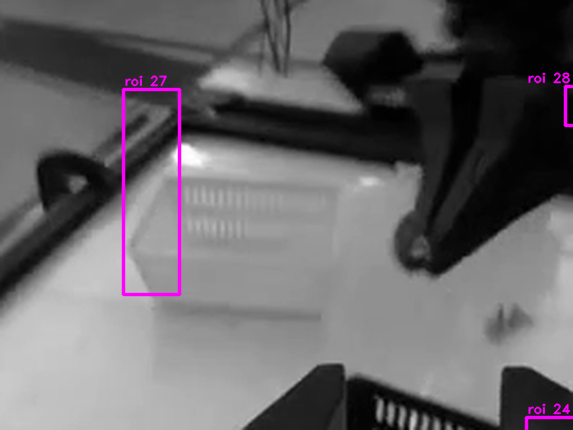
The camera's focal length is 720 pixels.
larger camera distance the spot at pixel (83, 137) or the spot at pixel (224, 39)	the spot at pixel (224, 39)
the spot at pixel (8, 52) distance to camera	3.26 metres
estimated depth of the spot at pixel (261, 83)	0.86 metres
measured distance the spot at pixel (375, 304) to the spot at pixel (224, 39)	2.90 metres
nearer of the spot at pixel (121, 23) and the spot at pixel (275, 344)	the spot at pixel (275, 344)
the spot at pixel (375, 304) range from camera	0.54 metres
